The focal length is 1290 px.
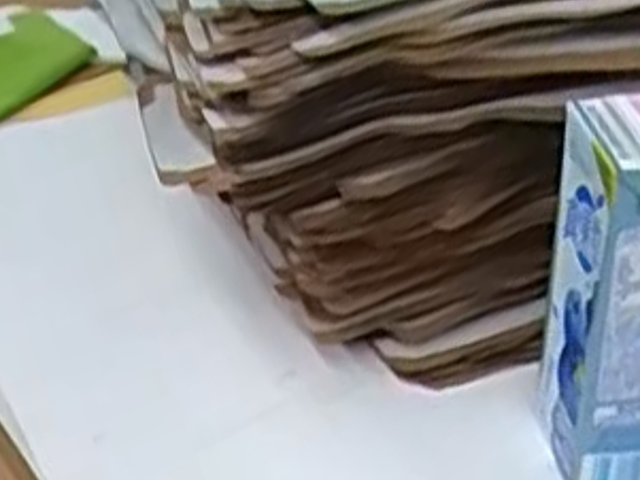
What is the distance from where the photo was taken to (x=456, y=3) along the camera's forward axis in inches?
19.14

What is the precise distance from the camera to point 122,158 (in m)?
0.721

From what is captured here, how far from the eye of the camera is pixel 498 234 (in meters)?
0.533

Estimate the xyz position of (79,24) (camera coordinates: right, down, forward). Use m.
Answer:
(-0.151, -0.136, 0.800)

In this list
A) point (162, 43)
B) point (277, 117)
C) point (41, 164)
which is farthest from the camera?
point (41, 164)

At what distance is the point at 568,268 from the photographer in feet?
1.479

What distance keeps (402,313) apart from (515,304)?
5.4 cm

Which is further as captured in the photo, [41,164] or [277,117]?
[41,164]

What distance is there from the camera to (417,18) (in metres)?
0.484

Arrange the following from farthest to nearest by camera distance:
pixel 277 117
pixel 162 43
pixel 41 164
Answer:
1. pixel 41 164
2. pixel 162 43
3. pixel 277 117

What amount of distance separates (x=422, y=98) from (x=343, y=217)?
2.25 inches

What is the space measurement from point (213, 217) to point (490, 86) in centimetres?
30.8

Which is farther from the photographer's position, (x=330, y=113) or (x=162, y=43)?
(x=162, y=43)

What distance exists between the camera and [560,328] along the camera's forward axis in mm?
463

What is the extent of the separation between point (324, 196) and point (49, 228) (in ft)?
0.934

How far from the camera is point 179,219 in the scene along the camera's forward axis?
2.537 ft

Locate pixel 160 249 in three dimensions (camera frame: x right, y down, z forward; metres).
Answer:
(-0.098, 0.006, 0.789)

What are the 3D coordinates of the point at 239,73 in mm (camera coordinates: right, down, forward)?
(-31, -64, 491)

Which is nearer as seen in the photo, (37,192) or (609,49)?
(609,49)

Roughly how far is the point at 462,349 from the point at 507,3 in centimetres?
14.3

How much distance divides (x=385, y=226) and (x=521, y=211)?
0.059 meters

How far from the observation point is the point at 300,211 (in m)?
0.509

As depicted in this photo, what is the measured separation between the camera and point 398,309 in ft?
1.739
